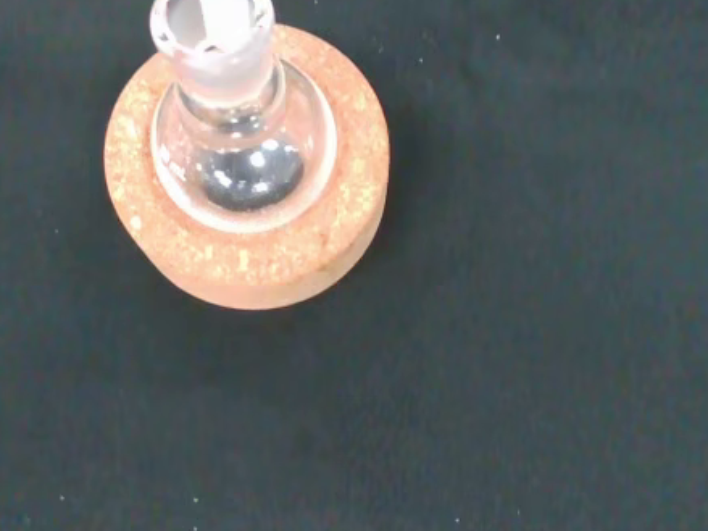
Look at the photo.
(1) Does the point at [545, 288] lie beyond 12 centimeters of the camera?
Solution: Yep.
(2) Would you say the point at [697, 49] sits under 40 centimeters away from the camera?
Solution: Yep.
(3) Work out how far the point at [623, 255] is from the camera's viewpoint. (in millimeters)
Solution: Around 292 millimeters.
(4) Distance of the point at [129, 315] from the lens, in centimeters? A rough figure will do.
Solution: Around 29 centimeters.
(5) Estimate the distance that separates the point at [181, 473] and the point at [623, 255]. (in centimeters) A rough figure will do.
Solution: Around 14 centimeters.
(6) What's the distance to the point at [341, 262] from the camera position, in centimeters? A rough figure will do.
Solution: Around 27 centimeters.
